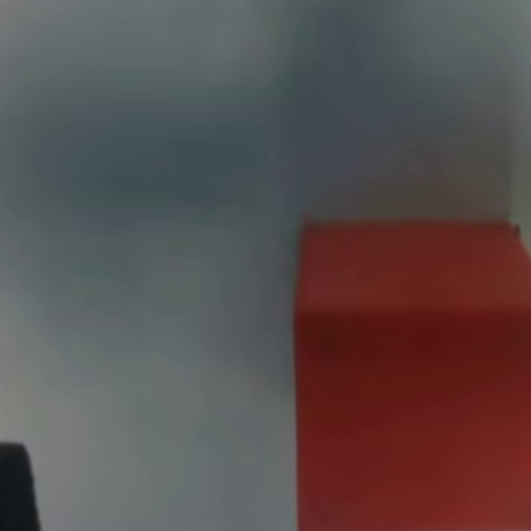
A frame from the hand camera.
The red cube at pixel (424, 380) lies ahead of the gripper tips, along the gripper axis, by 2.6 centimeters.
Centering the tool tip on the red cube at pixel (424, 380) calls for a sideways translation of 0.5 centimeters to the right.
